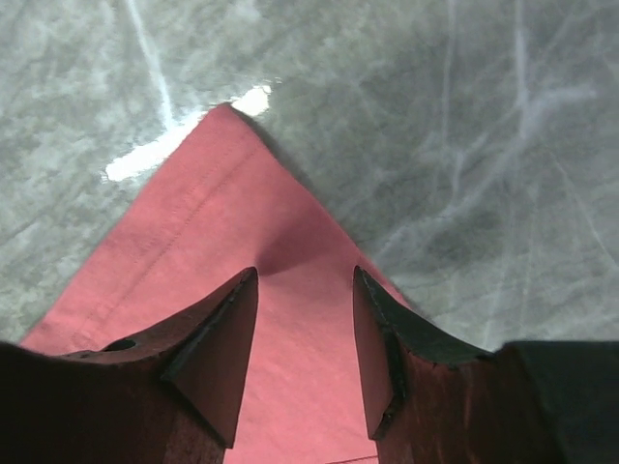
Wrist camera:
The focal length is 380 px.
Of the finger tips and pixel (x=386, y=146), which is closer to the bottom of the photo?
the finger tips
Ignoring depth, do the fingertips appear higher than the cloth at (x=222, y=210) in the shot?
no
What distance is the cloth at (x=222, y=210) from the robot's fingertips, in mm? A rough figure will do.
40 millimetres
